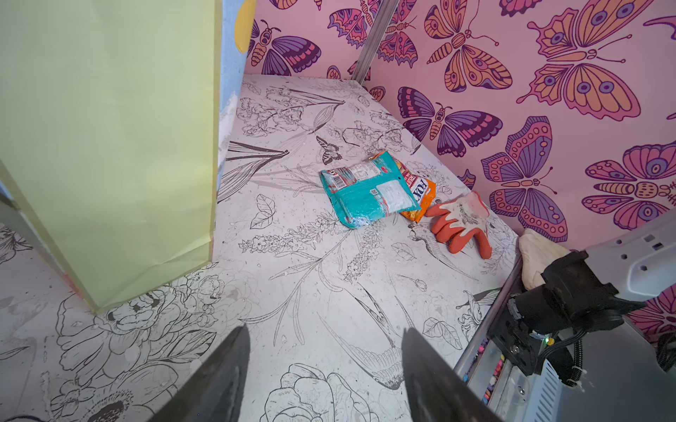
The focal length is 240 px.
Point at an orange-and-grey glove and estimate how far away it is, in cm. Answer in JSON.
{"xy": [461, 224], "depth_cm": 50.2}
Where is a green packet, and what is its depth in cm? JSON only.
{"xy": [367, 189], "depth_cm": 43.8}
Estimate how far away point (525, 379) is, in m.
0.35
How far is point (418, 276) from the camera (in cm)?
40.1
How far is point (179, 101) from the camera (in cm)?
14.7
